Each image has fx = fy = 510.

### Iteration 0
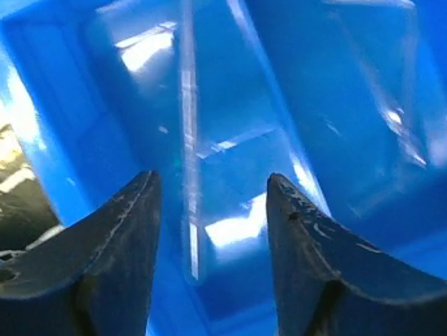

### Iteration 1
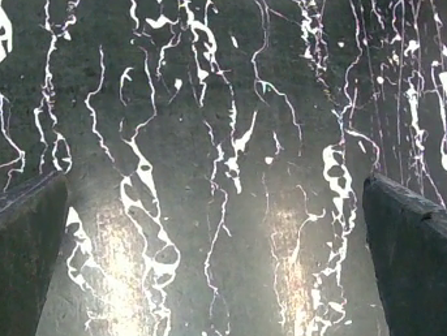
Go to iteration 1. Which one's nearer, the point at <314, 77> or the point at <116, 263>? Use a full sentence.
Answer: Comparing the point at <314, 77> with the point at <116, 263>, the nearer to the camera is the point at <116, 263>.
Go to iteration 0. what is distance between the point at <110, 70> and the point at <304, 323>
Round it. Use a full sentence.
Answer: The Euclidean distance from the point at <110, 70> to the point at <304, 323> measures 8 inches.
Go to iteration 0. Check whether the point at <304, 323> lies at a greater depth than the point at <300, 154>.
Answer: Nope.
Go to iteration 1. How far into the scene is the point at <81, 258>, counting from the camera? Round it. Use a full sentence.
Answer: Seen from the camera, the point at <81, 258> lies at a depth of 13 inches.
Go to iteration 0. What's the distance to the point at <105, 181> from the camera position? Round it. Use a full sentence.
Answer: The estimated depth of the point at <105, 181> from the camera is 8 inches.
